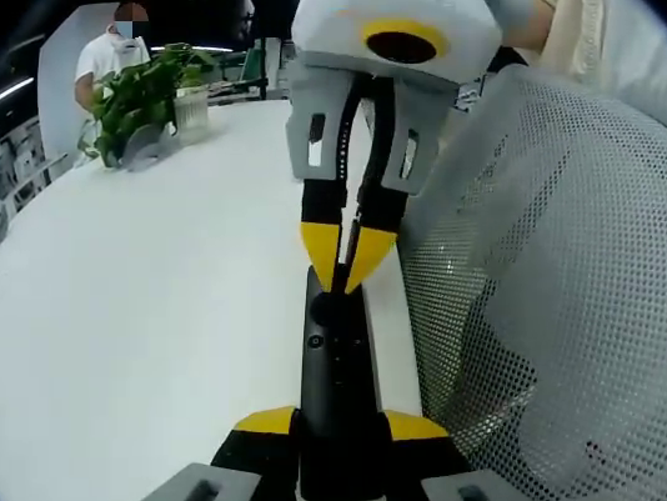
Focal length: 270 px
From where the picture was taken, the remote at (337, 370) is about 0.123 m away.
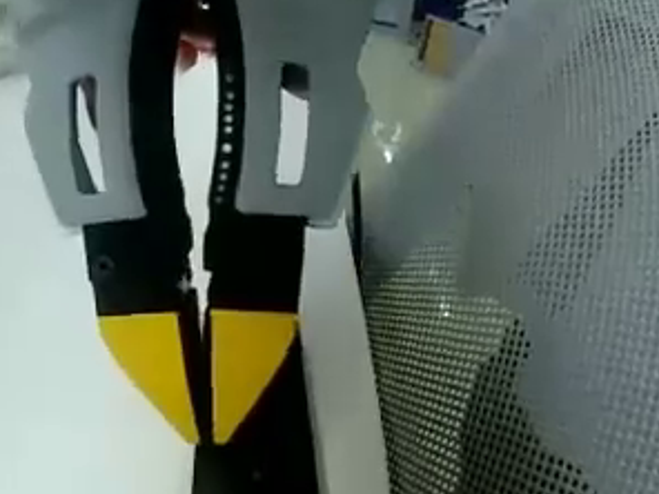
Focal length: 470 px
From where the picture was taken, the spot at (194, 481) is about 0.115 m away.
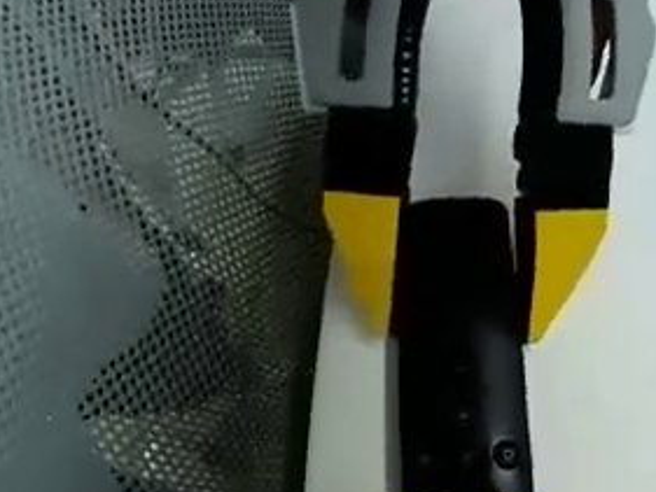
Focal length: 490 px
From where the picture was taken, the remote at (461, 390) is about 0.130 m away.
